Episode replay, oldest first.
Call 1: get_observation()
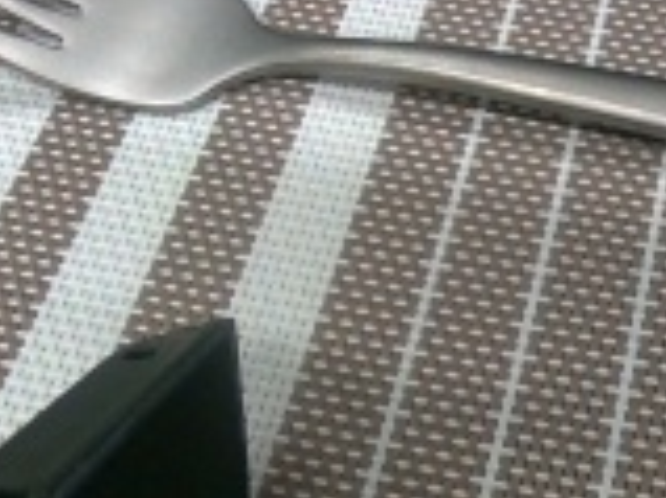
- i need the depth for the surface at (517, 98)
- It's about 12.0 cm away.
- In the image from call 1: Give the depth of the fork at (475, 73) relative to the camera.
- Close to 12.1 cm.
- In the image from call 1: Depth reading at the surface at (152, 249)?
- Close to 12.2 cm.
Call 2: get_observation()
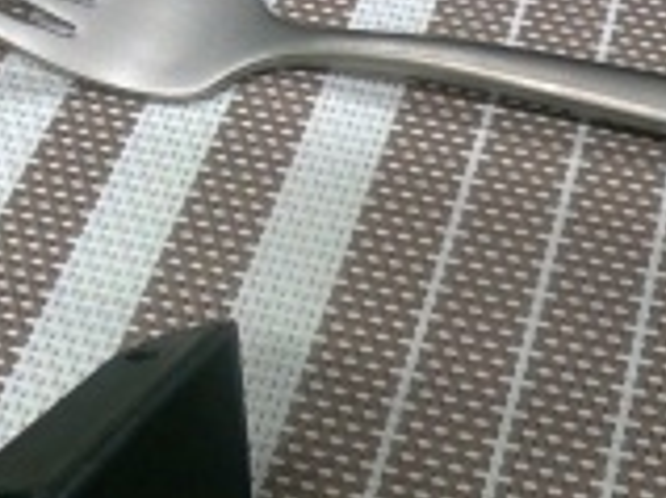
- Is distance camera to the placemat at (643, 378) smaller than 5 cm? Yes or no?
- no
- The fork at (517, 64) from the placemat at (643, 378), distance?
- Roughly 4.5 cm in a straight line.
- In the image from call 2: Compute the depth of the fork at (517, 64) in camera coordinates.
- The depth is 12.0 cm.
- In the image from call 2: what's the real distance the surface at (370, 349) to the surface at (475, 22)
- Roughly 5.2 cm in a straight line.
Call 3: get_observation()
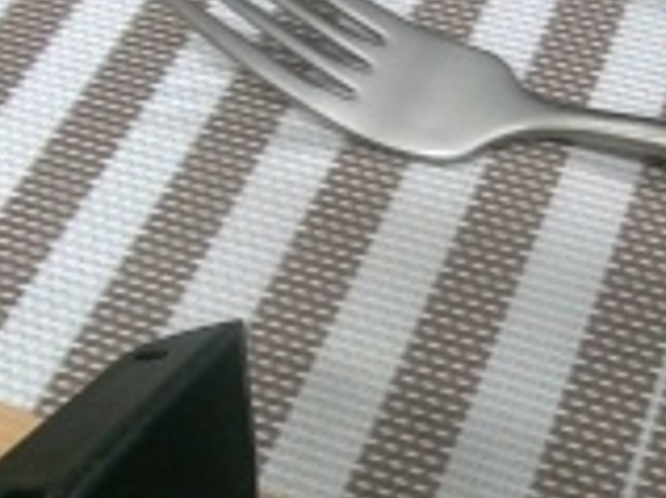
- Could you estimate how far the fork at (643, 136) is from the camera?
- Maybe 13.1 cm.
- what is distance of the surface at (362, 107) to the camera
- About 14.6 cm from the camera.
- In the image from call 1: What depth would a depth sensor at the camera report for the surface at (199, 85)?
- It's about 13.1 cm away.
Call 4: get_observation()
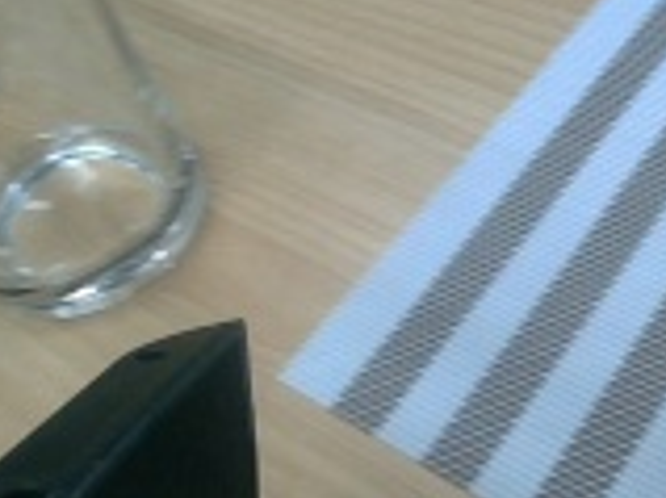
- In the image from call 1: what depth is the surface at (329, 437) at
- Its depth is about 10.5 cm.
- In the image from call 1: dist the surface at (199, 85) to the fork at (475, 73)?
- That's roughly 3.8 cm.
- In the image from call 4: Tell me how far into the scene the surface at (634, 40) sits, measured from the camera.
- Around 22.9 cm.
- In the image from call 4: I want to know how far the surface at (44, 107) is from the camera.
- That's 17.8 cm.
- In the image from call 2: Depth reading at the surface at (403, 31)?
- Around 12.7 cm.
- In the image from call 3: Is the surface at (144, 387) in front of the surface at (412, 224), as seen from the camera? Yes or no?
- yes
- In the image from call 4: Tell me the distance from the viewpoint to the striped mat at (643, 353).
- The camera is 17.3 cm from the striped mat at (643, 353).
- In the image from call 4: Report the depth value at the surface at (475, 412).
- The surface at (475, 412) sits about 17.6 cm away.
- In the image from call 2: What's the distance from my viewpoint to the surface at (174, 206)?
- Around 12.5 cm.
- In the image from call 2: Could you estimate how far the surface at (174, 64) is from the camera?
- Approximately 13.3 cm.
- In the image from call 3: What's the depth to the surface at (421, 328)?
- It's roughly 12.7 cm from the lens.
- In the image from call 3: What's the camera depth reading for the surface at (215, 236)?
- Somewhere near 14.2 cm.
